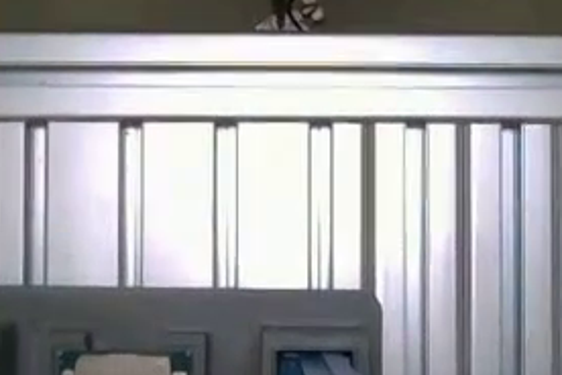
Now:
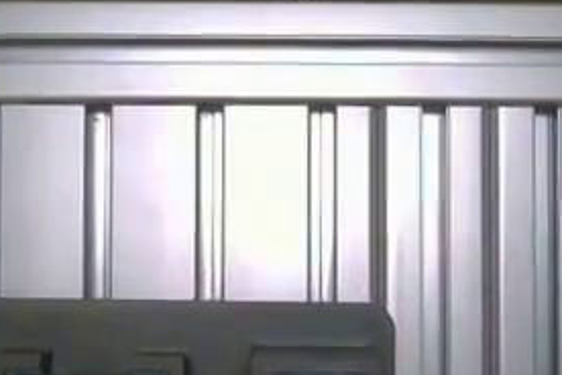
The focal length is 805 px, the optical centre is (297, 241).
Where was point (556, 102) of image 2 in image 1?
[522, 120]
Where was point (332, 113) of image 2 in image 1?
[329, 128]
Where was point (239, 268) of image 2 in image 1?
[250, 260]
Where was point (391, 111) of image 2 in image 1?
[379, 127]
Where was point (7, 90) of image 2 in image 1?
[51, 110]
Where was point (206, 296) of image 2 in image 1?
[222, 284]
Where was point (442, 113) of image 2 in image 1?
[423, 128]
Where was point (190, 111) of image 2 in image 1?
[208, 127]
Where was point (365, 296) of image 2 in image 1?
[357, 284]
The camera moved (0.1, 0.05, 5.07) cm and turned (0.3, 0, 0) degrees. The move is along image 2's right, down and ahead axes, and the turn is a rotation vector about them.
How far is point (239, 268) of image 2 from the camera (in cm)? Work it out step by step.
In image 1: (250, 260)
Lens distortion: small
With the camera's turn undone = (250, 260) rotated by (-0.3, 0, 0) degrees = (250, 264)
Disparity in x = 250 - 239 = 11 px
Pixels from centre = 250 - 297 = -47 px
Depth = (focal length · move right - pixels from centre · move ahead) / disparity = (805 · 0.1 - (-47) · 5.07) / 11 = (80.5 - (-238.29)) / 11 = 318.79 / 11 = 29.0 cm
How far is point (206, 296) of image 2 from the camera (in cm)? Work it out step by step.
In image 1: (222, 284)
Lens distortion: small
With the camera's turn undone = (222, 284) rotated by (-0.3, 0, 0) degrees = (222, 288)
Disparity in x = 222 - 206 = 16 px
Pixels from centre = 222 - 297 = -75 px
Depth = (focal length · move right - pixels from centre · move ahead) / disparity = (805 · 0.1 - (-75) · 5.07) / 16 = (80.5 - (-380.25)) / 16 = 460.75 / 16 = 28.8 cm
